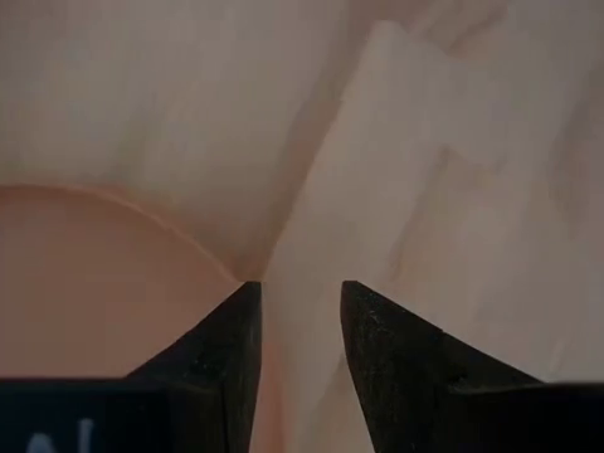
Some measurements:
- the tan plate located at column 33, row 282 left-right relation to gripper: Left
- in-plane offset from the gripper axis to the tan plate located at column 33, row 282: Left 10.8 cm / down 2.2 cm
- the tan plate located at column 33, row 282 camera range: 16.7 cm
